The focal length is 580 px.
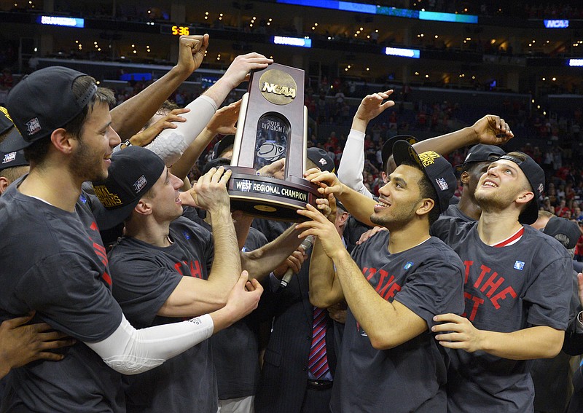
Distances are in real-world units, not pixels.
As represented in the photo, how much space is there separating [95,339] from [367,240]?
1717mm

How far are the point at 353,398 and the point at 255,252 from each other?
2.90ft

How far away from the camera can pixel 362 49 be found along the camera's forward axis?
26969 mm

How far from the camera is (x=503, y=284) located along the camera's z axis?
2.85 m

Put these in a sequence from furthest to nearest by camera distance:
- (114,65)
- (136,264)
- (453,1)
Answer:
1. (453,1)
2. (114,65)
3. (136,264)

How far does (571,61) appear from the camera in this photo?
27.9 m

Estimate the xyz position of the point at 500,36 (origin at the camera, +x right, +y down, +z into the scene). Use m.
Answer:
(10.93, -8.92, 30.42)

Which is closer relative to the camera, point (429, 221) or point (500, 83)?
point (429, 221)

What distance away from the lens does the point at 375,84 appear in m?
26.8

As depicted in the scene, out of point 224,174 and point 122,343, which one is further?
point 224,174

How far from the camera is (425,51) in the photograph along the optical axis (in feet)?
92.0

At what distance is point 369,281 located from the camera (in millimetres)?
2859

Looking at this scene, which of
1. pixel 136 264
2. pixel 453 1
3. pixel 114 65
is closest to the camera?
pixel 136 264

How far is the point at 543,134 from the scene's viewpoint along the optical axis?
979 inches

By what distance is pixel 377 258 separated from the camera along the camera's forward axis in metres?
2.92

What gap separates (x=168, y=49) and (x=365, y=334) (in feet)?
91.0

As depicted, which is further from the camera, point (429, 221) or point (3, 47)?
point (3, 47)

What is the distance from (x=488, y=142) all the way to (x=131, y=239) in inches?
91.8

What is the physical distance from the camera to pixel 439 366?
2.68 m

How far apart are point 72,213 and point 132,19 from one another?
991 inches

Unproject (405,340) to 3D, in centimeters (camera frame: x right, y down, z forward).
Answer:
(49, 57, 247)

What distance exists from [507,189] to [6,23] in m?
25.9

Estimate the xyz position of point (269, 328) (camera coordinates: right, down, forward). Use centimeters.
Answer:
(-13, 74, 352)
